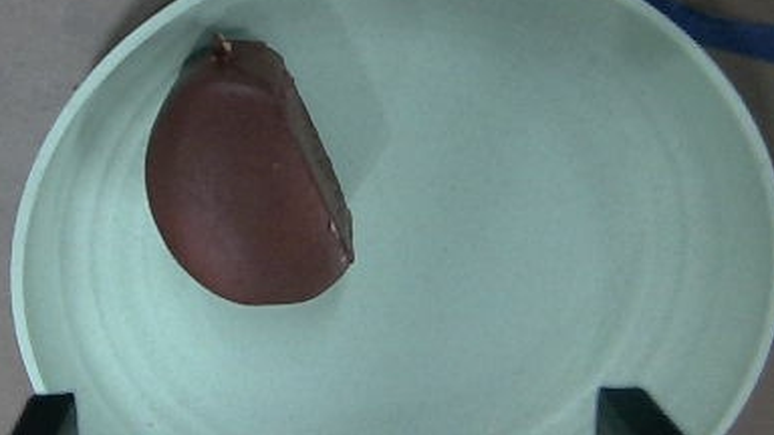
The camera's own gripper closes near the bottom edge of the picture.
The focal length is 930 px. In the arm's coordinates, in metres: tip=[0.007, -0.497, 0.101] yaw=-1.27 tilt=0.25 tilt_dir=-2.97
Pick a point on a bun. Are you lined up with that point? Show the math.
Bun: at (244, 198)
Going straight down, the gripper lands at: (320, 235)
Offset right in the picture ≈ -0.018 m
Offset up in the picture ≈ 0.010 m
Picture right, in the arm's axes = (cos(yaw), sin(yaw)) = (cos(-1.27), sin(-1.27)) = (0.296, -0.955)
Picture up, in the arm's axes = (-sin(yaw), cos(yaw)) = (0.955, 0.296)
Move = offset right × picture right + offset up × picture up = -0.018 × (0.296, -0.955) + 0.010 × (0.955, 0.296) = (0.004, 0.020) m
Target = tip + move = (0.007, -0.497) + (0.004, 0.020) = (0.011, -0.477) m
Distance to move = √(0.004² + 0.020²) = 0.02040 m
Lined up (within 0.02 m)? 0.02040 ≥ 0.02, so no
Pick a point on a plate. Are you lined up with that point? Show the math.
Plate: at (557, 202)
Going straight down, the gripper lands at: (320, 235)
Offset right in the picture ≈ 0.065 m
Offset up in the picture ≈ -0.009 m (measured in the arm's xy plane; from this camera angle, the point appears above the landing spot)
Picture right, in the arm's axes = (cos(yaw), sin(yaw)) = (cos(-1.27), sin(-1.27)) = (0.296, -0.955)
Picture up, in the arm's axes = (-sin(yaw), cos(yaw)) = (0.955, 0.296)
Move = offset right × picture right + offset up × picture up = 0.065 × (0.296, -0.955) + (-0.009) × (0.955, 0.296) = (0.011, -0.065) m
Target = tip + move = (0.007, -0.497) + (0.011, -0.065) = (0.018, -0.562) m
Distance to move = √(0.011² + (-0.065)²) = 0.066 m
Lined up (within 0.02 m)? 0.066 ≥ 0.02, so no
